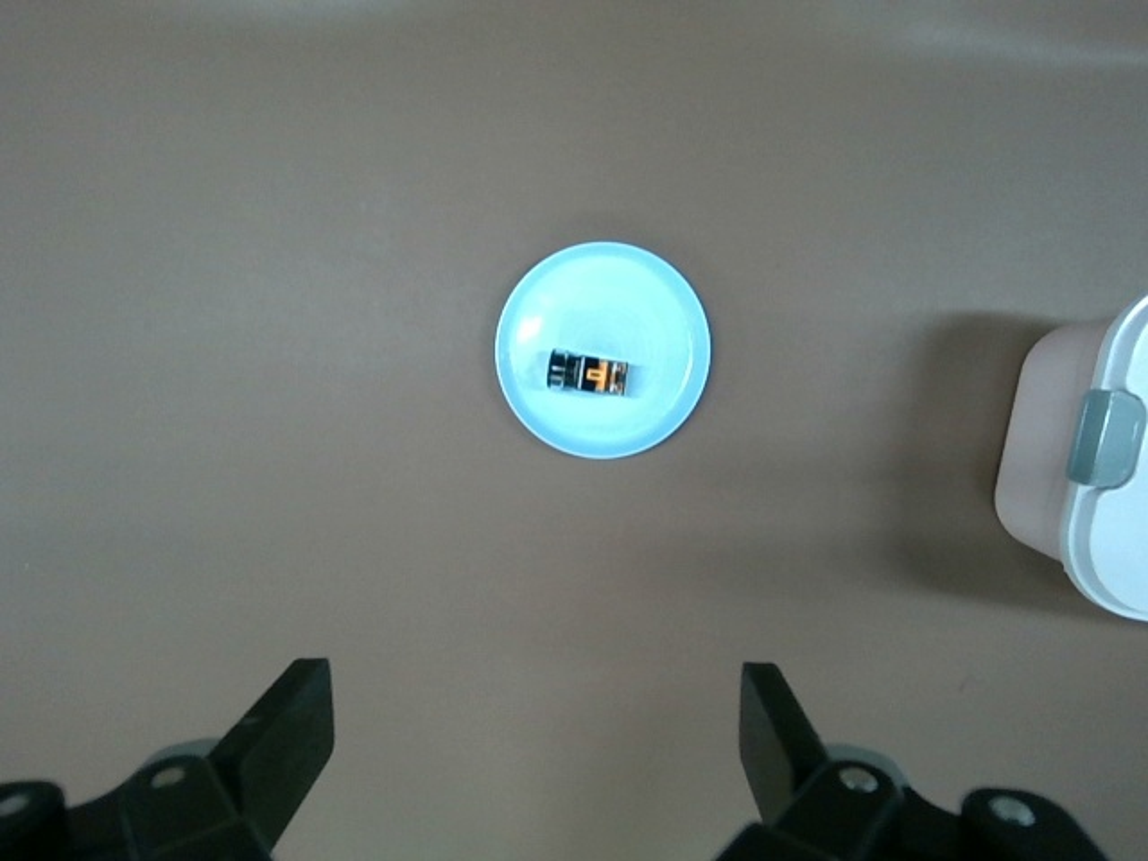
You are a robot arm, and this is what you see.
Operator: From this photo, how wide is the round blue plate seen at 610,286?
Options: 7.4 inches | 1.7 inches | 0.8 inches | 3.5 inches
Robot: 7.4 inches
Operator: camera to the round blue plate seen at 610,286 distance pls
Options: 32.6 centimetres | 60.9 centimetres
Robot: 60.9 centimetres
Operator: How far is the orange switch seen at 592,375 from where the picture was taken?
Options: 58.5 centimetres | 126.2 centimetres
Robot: 58.5 centimetres
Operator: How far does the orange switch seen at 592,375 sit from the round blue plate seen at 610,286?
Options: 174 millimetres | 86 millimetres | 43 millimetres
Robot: 86 millimetres
